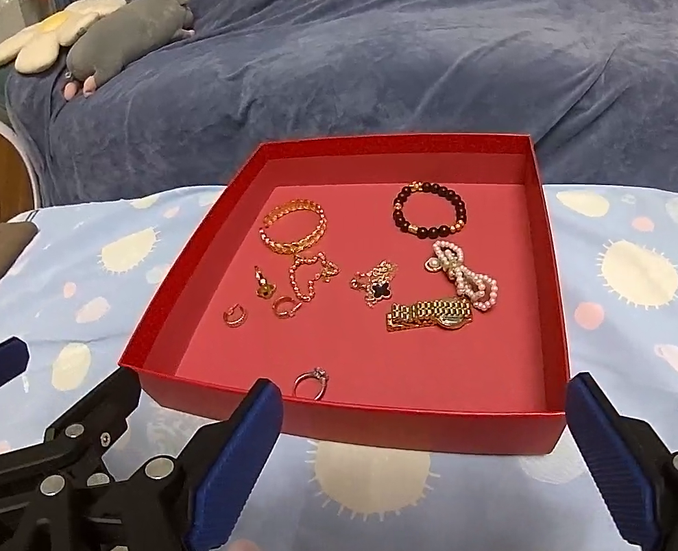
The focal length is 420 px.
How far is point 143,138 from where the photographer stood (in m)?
0.887

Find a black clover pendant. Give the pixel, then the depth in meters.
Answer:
[378, 288], 0.280 meters

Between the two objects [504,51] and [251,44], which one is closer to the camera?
[504,51]

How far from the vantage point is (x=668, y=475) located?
5.3 centimetres

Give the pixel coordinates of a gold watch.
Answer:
(429, 316)

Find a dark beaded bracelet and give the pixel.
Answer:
(429, 210)

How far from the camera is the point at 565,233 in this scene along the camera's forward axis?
0.289m

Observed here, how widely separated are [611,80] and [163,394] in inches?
31.34

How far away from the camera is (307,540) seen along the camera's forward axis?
0.180 m

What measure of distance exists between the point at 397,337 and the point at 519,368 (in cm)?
7.6

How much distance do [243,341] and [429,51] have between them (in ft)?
2.077

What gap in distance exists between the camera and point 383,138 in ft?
1.108

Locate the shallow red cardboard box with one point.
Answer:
(548,299)

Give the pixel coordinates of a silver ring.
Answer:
[311, 382]

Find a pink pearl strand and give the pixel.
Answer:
(467, 276)

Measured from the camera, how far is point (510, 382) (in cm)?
21.4

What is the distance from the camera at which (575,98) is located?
1.998ft

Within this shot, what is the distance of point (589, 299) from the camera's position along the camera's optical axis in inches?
9.42

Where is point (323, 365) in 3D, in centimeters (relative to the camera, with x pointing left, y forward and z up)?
(1.0, 25.2, -5.4)

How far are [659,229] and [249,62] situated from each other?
32.08 inches

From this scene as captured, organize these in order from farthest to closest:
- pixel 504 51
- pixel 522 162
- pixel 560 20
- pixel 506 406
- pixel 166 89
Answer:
pixel 166 89 > pixel 560 20 > pixel 504 51 > pixel 522 162 > pixel 506 406

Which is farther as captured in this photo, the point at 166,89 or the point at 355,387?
the point at 166,89

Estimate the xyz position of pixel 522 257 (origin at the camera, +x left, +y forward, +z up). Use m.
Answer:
(-0.127, 0.274, 0.012)
